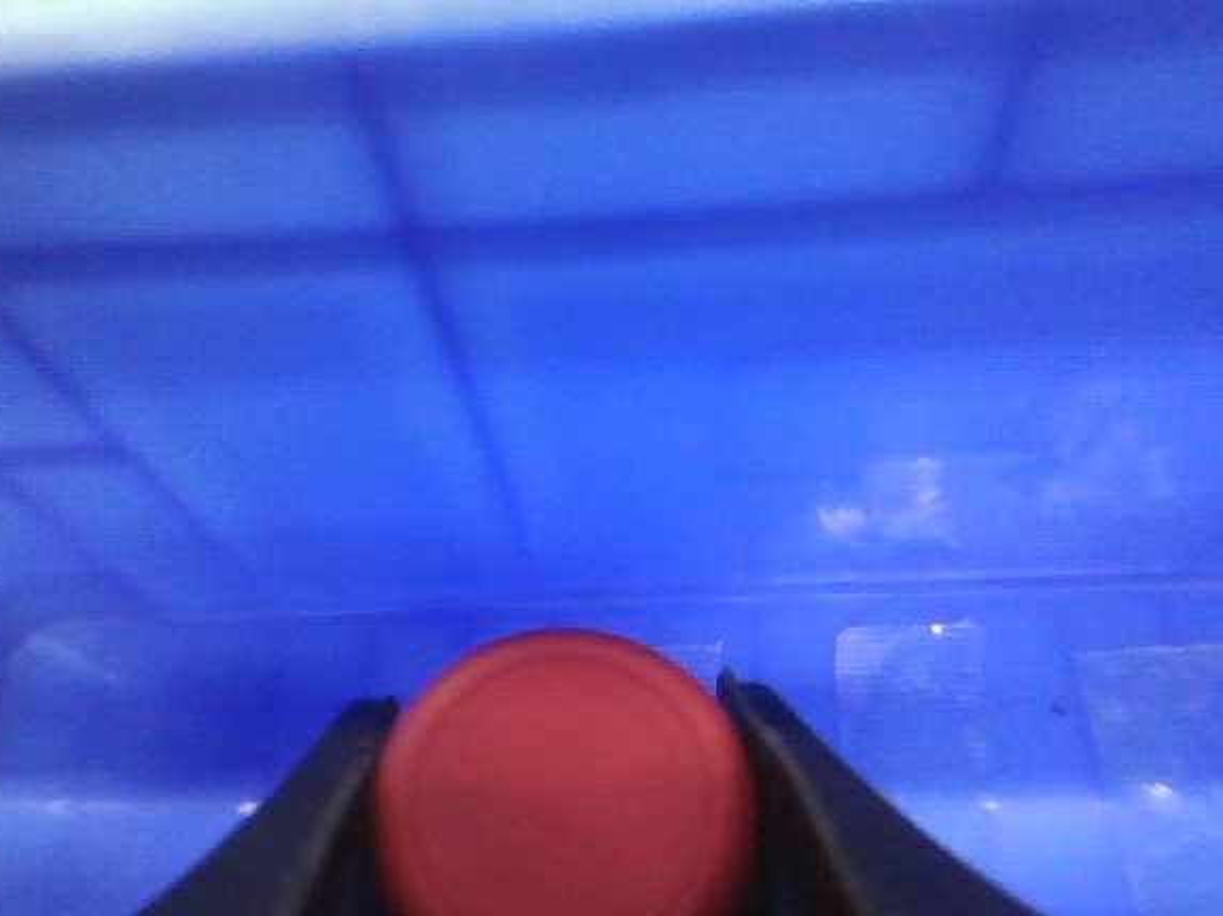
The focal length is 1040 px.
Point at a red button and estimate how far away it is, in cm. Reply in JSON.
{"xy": [566, 804], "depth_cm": 9.9}
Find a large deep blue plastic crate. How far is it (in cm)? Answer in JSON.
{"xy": [772, 340], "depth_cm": 15.7}
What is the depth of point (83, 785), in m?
0.239
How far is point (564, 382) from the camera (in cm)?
16.8
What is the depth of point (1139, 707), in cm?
22.2
